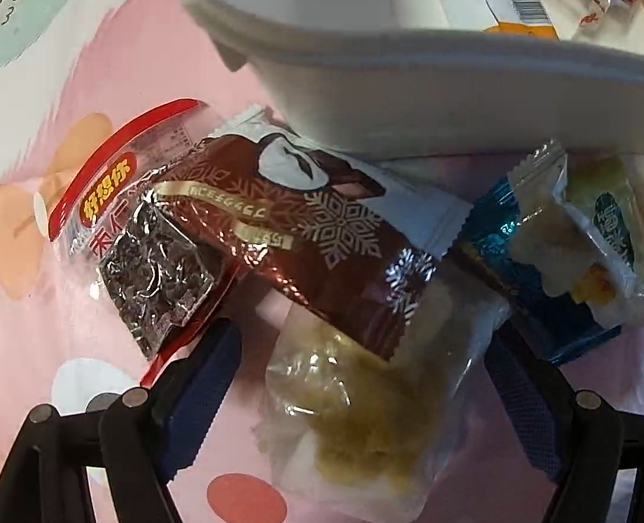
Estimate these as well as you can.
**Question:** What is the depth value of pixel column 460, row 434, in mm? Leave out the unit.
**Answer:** 125

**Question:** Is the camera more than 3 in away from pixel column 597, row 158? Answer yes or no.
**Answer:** yes

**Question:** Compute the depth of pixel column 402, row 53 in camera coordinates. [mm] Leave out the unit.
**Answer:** 35

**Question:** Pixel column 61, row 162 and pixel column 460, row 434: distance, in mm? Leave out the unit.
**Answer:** 197

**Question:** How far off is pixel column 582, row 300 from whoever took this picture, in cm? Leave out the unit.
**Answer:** 9.4

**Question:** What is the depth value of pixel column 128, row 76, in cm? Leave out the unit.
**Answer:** 12.2

